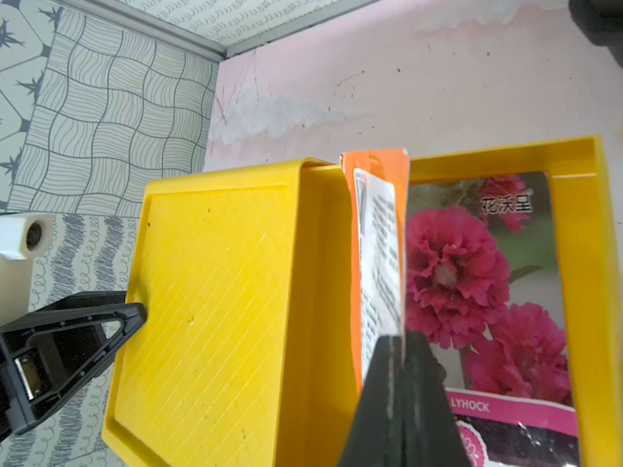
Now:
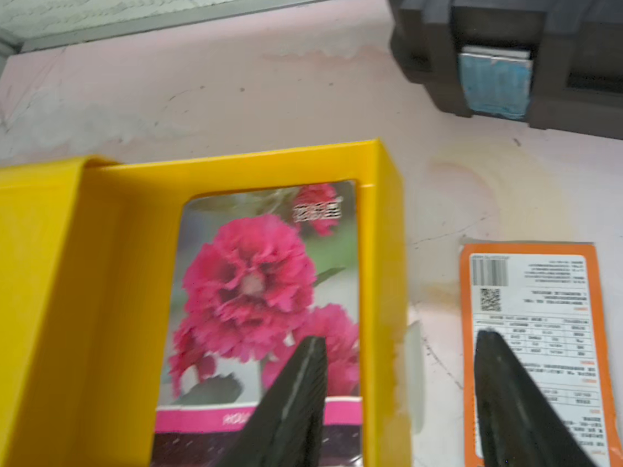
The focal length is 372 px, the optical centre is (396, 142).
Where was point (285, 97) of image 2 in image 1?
[441, 73]
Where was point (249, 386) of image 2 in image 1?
[452, 372]
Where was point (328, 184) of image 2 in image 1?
[515, 175]
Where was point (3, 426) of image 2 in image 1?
[274, 382]
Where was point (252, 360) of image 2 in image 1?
[452, 348]
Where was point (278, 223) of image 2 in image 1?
[465, 216]
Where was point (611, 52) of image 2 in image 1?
out of view
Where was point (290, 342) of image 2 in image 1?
[488, 336]
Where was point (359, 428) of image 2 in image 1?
[576, 440]
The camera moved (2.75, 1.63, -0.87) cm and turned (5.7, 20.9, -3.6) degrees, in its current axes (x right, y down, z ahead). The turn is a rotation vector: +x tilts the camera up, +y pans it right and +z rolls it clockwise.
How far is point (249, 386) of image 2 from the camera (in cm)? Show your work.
Same point in image 1: (452, 372)
Lens distortion: small, but non-square pixels can throw off triangulation
Depth ≈ 19.0 cm
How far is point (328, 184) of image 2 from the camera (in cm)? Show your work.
Same point in image 1: (515, 175)
Lens distortion: small
Without the rotation = (515, 175) rotated by (-5.7, -20.9, 3.6) degrees = (373, 214)
Disparity in x = 373 − 328 = 45 px
Pixels from centre = 373 − 396 = -23 px
Depth = (focal length × move right − pixels from centre × move ahead) / disparity = (372 × 2.75 − (-23) × (-0.87)) / 45 = (1023 − 20.01) / 45 = 1002.99 / 45 = 22.3 cm
